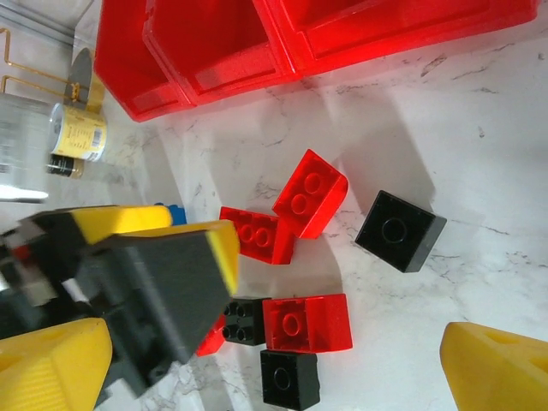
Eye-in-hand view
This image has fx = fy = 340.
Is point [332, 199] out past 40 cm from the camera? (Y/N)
N
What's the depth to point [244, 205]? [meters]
I'd estimate 0.281 m.
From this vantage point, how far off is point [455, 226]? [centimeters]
17.1 cm, roughly.
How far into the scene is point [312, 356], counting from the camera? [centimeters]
Maybe 20.9 cm.
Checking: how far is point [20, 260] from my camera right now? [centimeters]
Estimated at 15.5 cm.
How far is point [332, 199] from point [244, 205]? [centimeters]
~9.9 cm
